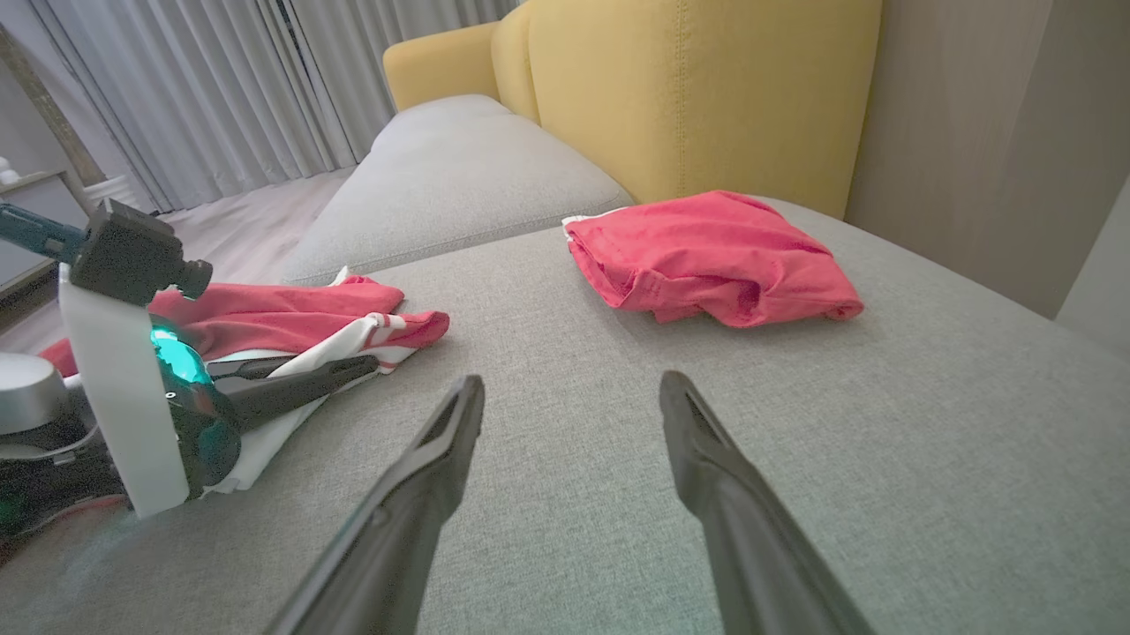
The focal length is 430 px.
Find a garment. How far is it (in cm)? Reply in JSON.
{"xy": [684, 257], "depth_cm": 24.5}
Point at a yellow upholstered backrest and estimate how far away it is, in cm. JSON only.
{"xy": [700, 91], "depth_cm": 53.3}
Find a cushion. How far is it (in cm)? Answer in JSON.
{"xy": [464, 182], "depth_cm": 71.4}
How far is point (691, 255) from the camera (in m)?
0.245
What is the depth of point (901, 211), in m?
0.607
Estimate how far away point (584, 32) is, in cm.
77.6
